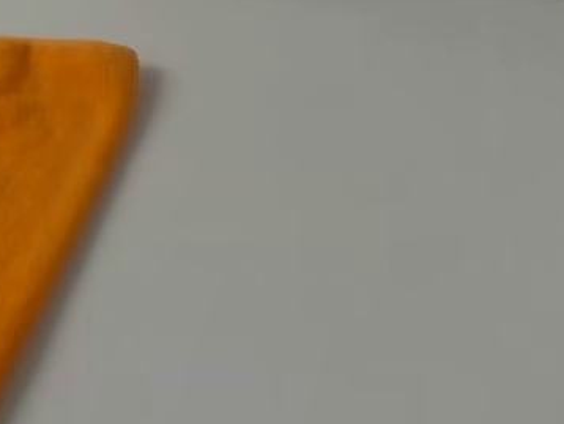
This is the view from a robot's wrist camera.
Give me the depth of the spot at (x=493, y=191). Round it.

0.53 meters.

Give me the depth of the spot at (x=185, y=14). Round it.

0.65 meters.

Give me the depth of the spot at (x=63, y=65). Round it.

0.58 meters.

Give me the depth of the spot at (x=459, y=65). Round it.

0.62 meters.

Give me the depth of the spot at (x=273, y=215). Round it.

0.51 meters.

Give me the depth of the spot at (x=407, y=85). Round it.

0.60 meters.

